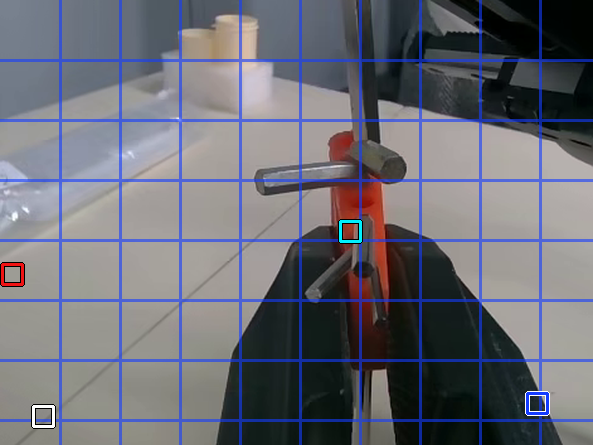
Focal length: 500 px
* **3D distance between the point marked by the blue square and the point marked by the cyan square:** 3.6 centimeters
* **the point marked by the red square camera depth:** 35.1 centimeters
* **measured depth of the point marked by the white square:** 26.0 centimeters
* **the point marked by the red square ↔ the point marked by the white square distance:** 13.1 centimeters
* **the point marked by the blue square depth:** 6.2 centimeters
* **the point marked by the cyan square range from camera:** 8.2 centimeters
